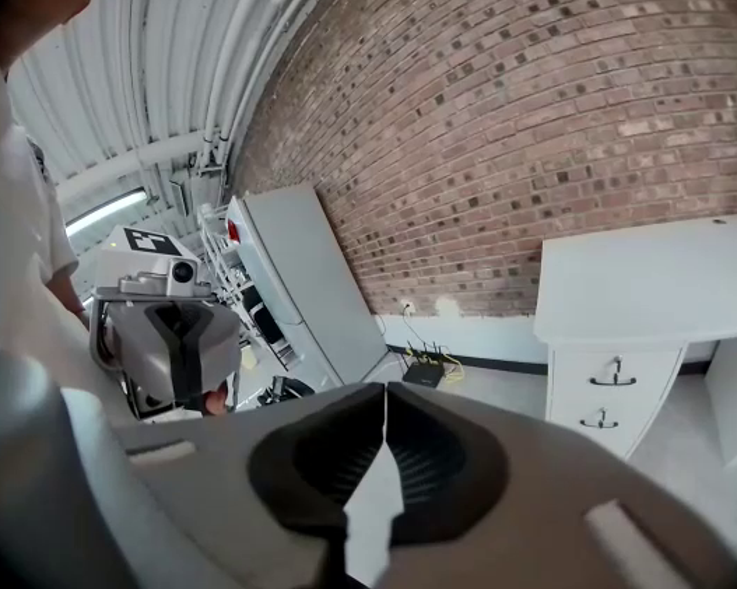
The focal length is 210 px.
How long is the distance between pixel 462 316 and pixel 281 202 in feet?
4.48

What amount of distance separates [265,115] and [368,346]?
7.480ft

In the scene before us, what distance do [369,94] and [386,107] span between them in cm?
13.8

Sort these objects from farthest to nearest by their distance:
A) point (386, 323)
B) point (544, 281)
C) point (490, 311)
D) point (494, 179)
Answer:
point (386, 323) > point (490, 311) > point (494, 179) > point (544, 281)

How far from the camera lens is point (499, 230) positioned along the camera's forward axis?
812 mm

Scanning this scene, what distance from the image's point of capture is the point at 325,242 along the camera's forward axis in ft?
4.86

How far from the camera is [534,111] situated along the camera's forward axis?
0.47 m

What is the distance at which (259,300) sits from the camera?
2291 millimetres

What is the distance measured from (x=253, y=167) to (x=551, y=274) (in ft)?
9.15

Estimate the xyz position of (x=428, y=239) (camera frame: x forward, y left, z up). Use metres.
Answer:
(1.096, -0.329, 0.298)

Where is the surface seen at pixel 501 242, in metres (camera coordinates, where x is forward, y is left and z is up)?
(0.837, -0.608, 0.232)

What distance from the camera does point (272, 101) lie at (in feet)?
4.29

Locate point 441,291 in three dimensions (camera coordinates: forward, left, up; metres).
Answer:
(1.222, -0.438, 0.014)

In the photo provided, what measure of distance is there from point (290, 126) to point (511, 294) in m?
1.94

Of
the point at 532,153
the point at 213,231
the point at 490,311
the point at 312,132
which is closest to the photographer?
the point at 532,153

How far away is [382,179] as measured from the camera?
1086mm

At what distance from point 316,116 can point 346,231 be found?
2.761 ft

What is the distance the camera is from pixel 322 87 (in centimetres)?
96.8

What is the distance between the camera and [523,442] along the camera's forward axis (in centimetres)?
5.0

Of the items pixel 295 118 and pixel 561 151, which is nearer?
pixel 561 151

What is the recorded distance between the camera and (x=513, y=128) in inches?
21.72

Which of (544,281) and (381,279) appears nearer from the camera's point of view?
(544,281)

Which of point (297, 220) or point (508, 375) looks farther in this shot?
point (297, 220)
